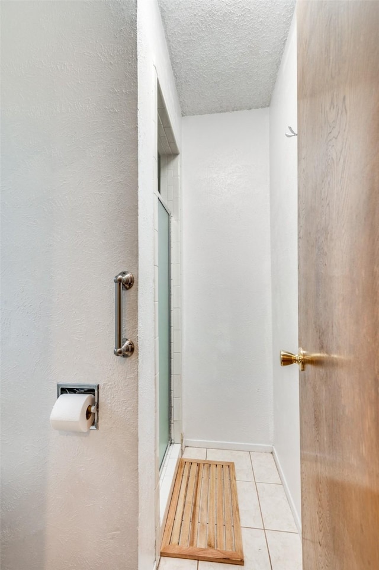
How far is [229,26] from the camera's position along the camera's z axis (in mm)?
1487

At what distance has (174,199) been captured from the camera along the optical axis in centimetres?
208

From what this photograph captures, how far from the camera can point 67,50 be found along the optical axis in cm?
101

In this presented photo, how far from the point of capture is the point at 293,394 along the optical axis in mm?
1496

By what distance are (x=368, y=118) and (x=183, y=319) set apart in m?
1.88

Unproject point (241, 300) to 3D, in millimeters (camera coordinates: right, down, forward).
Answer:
(396, 115, 2145)

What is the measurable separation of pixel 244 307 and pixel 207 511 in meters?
1.26

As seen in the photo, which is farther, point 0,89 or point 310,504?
point 0,89

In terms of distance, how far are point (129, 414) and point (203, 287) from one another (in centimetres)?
134

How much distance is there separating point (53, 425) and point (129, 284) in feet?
1.70

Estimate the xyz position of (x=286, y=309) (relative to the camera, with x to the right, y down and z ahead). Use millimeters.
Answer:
(571, 145, 1656)

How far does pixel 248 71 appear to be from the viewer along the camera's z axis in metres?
1.79

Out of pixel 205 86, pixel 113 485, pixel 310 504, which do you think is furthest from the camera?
pixel 205 86

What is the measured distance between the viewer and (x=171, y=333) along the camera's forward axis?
2.08 m

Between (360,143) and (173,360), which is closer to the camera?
(360,143)

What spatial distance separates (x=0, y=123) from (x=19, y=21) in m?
0.38

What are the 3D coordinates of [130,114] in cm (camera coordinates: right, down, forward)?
(-20, -59, 96)

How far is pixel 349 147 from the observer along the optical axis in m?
0.48

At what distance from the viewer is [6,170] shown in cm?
106

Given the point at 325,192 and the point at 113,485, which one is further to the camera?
the point at 113,485

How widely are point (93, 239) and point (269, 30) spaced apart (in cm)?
152

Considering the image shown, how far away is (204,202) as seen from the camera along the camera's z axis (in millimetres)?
2191

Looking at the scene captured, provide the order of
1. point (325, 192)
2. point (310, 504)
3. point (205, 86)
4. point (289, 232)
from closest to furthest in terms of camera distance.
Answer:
point (325, 192) → point (310, 504) → point (289, 232) → point (205, 86)
